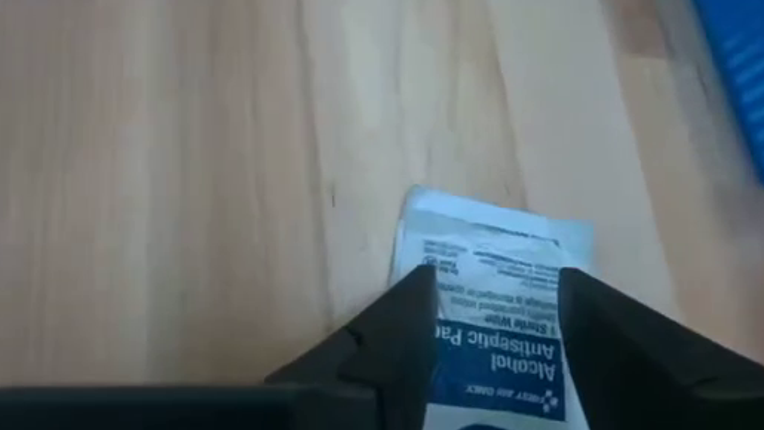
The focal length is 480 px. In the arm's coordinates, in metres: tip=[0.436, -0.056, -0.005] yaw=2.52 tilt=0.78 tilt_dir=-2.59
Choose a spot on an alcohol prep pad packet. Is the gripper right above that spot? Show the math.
Alcohol prep pad packet: pixel (487, 312)
Going straight down, the gripper lands at: (481, 291)
Gap right in the image ~ 0.001 m
Gap up in the image ~ -0.005 m
Image right, in the arm's axes = (cos(yaw), sin(yaw)) = (cos(2.52), sin(2.52)) = (-0.813, 0.582)
Image up, in the arm's axes = (-sin(yaw), cos(yaw)) = (-0.582, -0.813)
Move = gap right * image right + gap up * image up = 0.001 * (-0.813, 0.582) + (-0.005) * (-0.582, -0.813) = (0.002, 0.005) m
Target = tip + move = (0.436, -0.056) + (0.002, 0.005) = (0.438, -0.051) m
Length of the move = sqrt(0.002**2 + 0.005**2) = 0.005 m
Lined up (within 0.02 m)? 0.005 < 0.02, so yes
